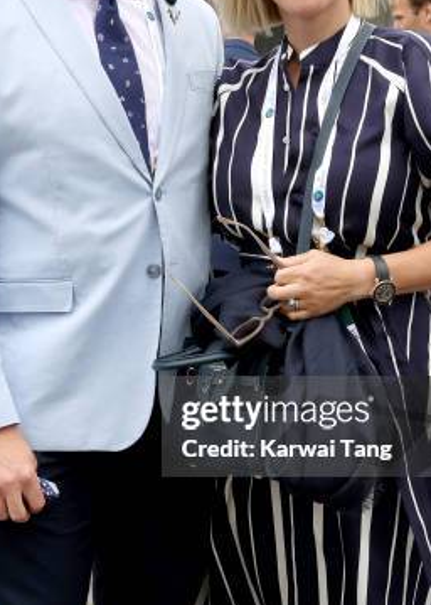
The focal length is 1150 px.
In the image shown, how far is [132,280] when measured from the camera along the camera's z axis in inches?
82.4

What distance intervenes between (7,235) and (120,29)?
45 centimetres

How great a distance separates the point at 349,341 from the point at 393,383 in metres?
0.12

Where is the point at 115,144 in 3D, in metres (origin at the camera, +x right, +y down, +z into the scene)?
(-0.18, -0.28, 2.03)

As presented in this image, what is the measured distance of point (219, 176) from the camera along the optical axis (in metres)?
2.17

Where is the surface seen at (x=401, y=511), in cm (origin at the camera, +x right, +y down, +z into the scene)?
(34, 38, 213)

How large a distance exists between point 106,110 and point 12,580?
843 millimetres

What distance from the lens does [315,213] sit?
2026 mm

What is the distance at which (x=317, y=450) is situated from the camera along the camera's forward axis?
2.02 m

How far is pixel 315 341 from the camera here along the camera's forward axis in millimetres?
2014

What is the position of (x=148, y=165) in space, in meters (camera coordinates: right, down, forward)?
(-0.12, -0.25, 2.11)

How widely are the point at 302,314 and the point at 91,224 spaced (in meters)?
0.40

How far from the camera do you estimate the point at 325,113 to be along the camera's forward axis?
6.69 ft

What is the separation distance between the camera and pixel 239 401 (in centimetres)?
205

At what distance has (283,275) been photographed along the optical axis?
198 centimetres

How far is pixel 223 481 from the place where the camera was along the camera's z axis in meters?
2.27

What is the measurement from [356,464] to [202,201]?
0.59 m

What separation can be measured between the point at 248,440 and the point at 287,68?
706 mm
